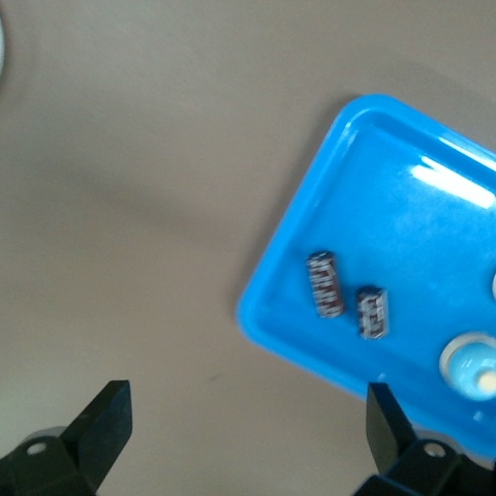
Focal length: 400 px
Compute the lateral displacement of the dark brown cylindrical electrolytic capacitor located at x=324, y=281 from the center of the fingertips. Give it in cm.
right: 5.8 centimetres
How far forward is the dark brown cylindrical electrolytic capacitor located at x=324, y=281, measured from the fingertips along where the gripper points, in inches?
8.6 inches
